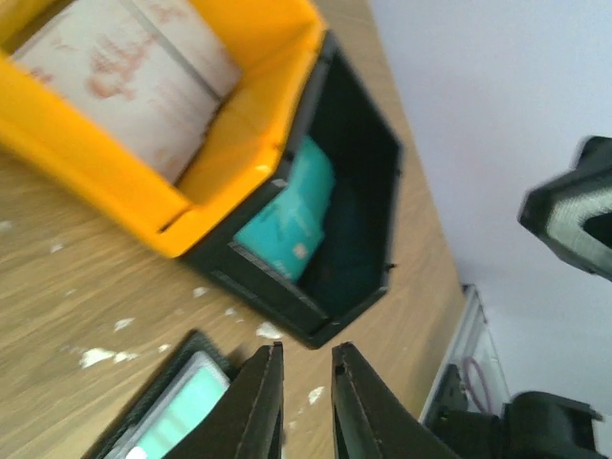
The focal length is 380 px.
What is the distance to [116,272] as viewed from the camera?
0.191 meters

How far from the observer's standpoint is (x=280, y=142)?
0.188 meters

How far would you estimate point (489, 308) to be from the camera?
670 millimetres

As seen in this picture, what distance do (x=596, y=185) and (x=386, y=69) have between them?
17.90 inches

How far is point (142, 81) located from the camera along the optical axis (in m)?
0.202

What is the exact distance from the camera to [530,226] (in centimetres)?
15.4

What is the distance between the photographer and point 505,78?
53.0 cm

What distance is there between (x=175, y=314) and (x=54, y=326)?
0.060 meters

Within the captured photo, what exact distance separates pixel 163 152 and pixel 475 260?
588 millimetres

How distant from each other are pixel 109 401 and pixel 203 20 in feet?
0.763

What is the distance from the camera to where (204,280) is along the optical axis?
232mm

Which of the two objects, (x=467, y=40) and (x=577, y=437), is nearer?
(x=577, y=437)

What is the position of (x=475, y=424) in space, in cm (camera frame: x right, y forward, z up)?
(18.6, 40.4, -20.7)

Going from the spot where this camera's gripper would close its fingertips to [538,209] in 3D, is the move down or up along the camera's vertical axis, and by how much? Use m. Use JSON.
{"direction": "up", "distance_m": 0.044}

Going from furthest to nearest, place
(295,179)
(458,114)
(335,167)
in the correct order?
(458,114) > (335,167) > (295,179)

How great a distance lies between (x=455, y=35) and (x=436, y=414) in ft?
1.690

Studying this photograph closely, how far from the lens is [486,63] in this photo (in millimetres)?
535

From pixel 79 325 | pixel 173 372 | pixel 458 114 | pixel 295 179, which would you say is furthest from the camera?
pixel 458 114

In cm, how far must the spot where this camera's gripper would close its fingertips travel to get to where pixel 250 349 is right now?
16.4

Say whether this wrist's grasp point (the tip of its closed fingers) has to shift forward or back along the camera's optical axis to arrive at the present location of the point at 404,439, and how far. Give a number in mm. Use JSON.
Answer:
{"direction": "back", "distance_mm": 42}

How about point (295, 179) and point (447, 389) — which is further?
point (447, 389)

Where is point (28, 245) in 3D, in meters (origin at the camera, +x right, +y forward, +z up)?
(-0.122, 0.163, -0.005)

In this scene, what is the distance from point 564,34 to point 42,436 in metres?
0.649

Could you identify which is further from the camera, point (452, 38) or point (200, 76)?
point (452, 38)

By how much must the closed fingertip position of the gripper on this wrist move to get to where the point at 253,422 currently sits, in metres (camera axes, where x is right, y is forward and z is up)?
(-0.009, -0.034, 0.003)

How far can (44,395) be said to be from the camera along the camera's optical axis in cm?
15.8

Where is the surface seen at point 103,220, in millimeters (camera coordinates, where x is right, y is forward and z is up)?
(-103, 191, 7)
